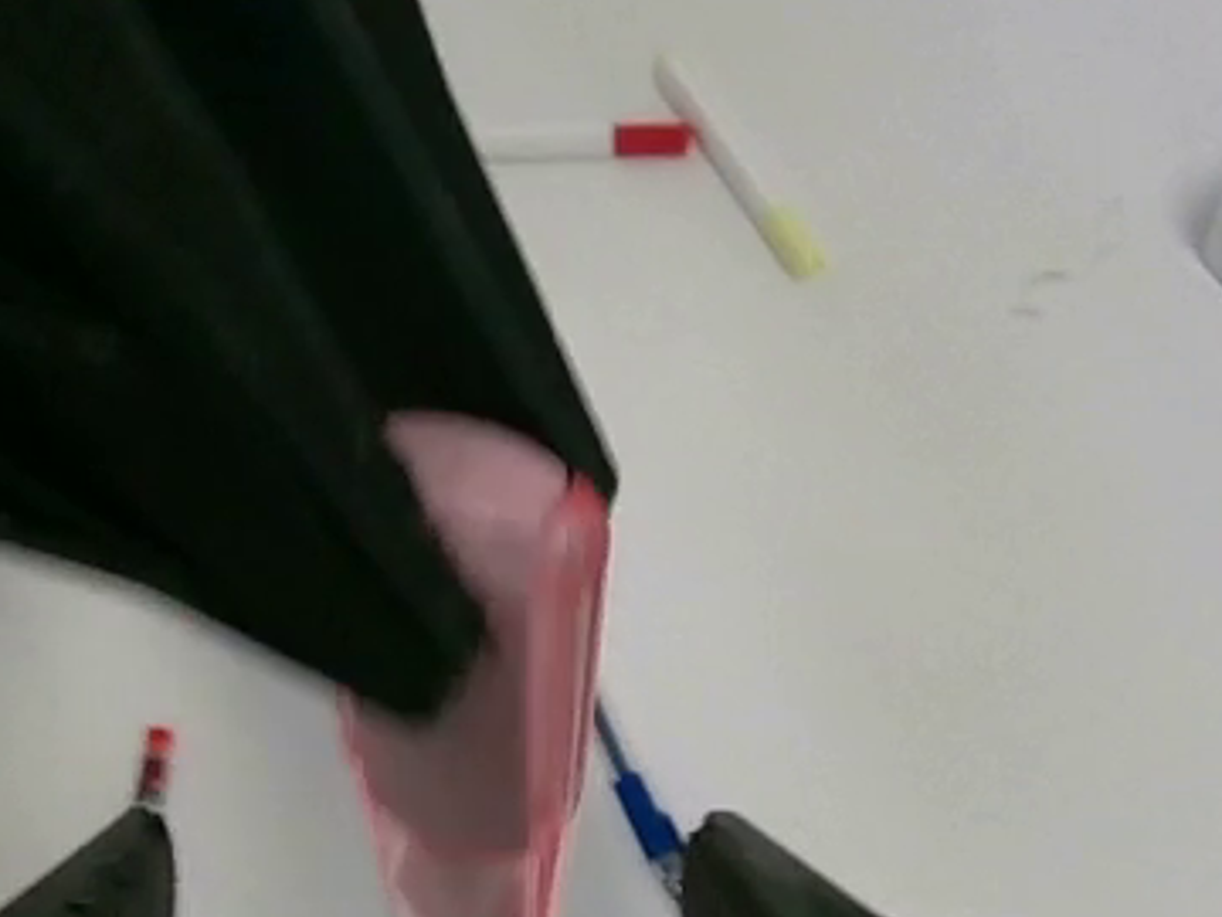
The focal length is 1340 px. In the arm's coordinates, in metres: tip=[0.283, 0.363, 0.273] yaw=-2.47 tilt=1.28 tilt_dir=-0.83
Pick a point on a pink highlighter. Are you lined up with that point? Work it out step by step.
Pink highlighter: pixel (493, 735)
Where the gripper would land if lowered straight down: (430, 838)
Offset right in the image ≈ 0.014 m
Offset up in the image ≈ 0.002 m
Image right, in the arm's axes = (cos(yaw), sin(yaw)) = (cos(-2.47), sin(-2.47)) = (-0.783, -0.622)
Image up, in the arm's axes = (-sin(yaw), cos(yaw)) = (0.622, -0.783)
Move = offset right × image right + offset up × image up = 0.014 × (-0.783, -0.622) + 0.002 × (0.622, -0.783) = (-0.010, -0.010) m
New position = tip + move = (0.283, 0.363) + (-0.010, -0.010) = (0.273, 0.353) m
Length of the move = √((-0.010)² + (-0.010)²) = 0.014 m
Lined up (within 0.02 m)? 0.014 < 0.02, so yes
